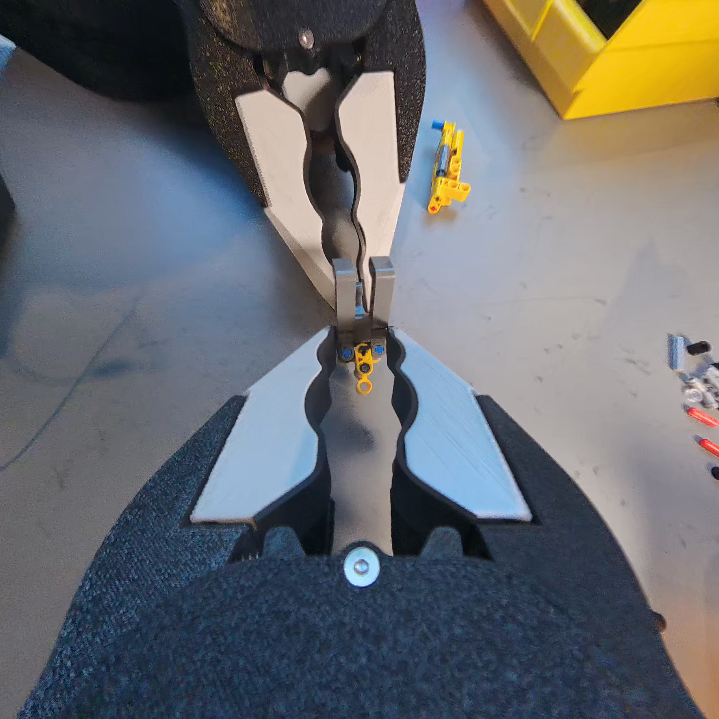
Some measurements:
Tell me which of the point at [634, 659] and the point at [292, 329] is more distant from the lens. Use a full sentence. -> Of the point at [634, 659] and the point at [292, 329], the more distant from the viewpoint is the point at [292, 329].
Please give distance of the point at [634, 659] from the point at [293, 117]. Use a full sentence. -> As the crow flies, the point at [634, 659] to the point at [293, 117] is 18.2 centimeters.
Checking: how far is the point at [292, 329] from the point at [648, 113]? Use a full sentence. -> The distance from the point at [292, 329] to the point at [648, 113] is 36.6 centimeters.
For the log: distance between the point at [12, 456] and the point at [105, 235]? Use a full sentence. -> The point at [12, 456] and the point at [105, 235] are 12.5 centimeters apart.
Check if the point at [648, 113] is closer to camera than the point at [293, 117]. -> no
Work out whether the point at [105, 235] or the point at [12, 456] is the more distant one. Use a full sentence. -> Of the pair the point at [105, 235] and the point at [12, 456], the one farther out is the point at [105, 235].
Checking: how far is the point at [40, 645] from my camera right now? Use a full sentence. -> In camera coordinates, the point at [40, 645] has a depth of 12.8 centimeters.
